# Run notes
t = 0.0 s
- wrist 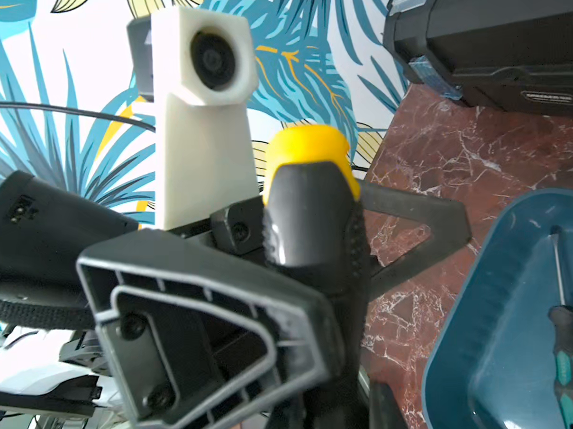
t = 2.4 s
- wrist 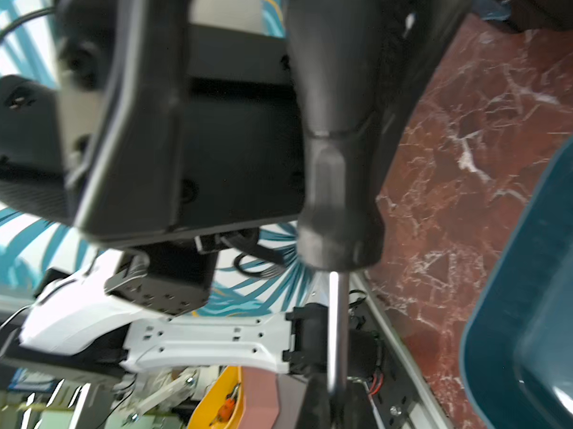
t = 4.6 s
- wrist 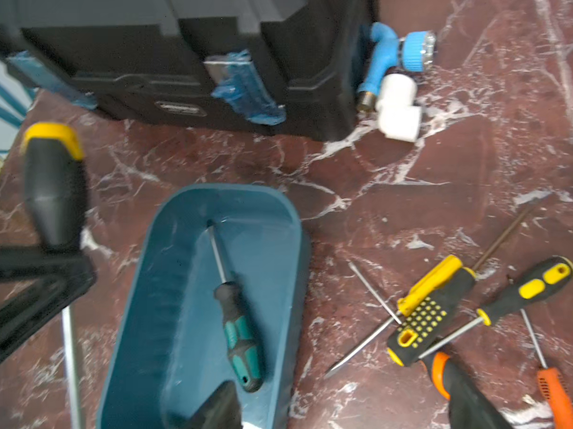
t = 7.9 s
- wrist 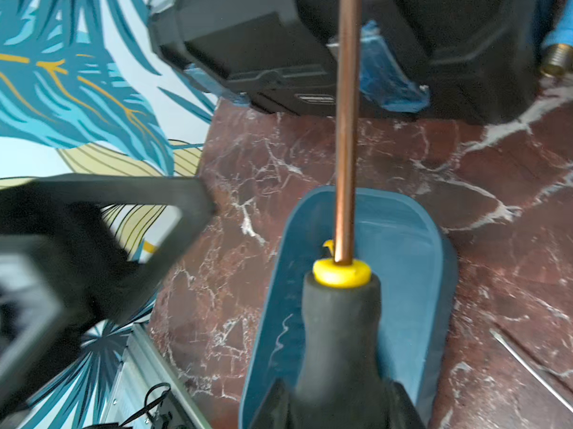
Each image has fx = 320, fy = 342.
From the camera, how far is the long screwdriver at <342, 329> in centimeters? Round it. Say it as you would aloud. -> Seven centimetres.
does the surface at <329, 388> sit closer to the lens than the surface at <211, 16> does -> Yes.
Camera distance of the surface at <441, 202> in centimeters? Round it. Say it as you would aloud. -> Twenty-six centimetres.
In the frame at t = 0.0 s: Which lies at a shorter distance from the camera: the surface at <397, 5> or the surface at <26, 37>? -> The surface at <397, 5>.
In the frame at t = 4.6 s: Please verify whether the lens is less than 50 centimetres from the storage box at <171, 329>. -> Yes.
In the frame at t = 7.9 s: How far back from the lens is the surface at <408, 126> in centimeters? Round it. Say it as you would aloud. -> Thirty-one centimetres.
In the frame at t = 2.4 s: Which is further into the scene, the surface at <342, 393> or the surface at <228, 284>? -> The surface at <228, 284>.
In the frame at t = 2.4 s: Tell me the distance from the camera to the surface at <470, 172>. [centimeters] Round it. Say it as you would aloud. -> Thirty-nine centimetres.
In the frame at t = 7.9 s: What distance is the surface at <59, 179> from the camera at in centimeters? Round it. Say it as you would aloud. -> Fifteen centimetres.
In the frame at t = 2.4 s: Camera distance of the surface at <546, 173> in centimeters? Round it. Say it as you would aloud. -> Twenty-three centimetres.
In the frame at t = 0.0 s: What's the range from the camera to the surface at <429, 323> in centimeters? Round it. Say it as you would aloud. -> Forty centimetres.
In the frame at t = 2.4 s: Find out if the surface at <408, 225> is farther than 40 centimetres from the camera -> Yes.
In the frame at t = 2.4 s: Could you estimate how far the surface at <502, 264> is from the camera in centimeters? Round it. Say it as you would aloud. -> Twenty-five centimetres.
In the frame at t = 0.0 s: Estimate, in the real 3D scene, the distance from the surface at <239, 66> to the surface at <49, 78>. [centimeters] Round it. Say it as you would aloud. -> Fifty-seven centimetres.
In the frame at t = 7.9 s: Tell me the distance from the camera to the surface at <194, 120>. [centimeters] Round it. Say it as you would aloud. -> Seventy-one centimetres.
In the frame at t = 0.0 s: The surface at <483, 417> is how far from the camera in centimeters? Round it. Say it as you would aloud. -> Twenty-nine centimetres.
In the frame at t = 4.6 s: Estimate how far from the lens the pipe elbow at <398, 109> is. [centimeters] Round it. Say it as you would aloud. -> Thirty-one centimetres.
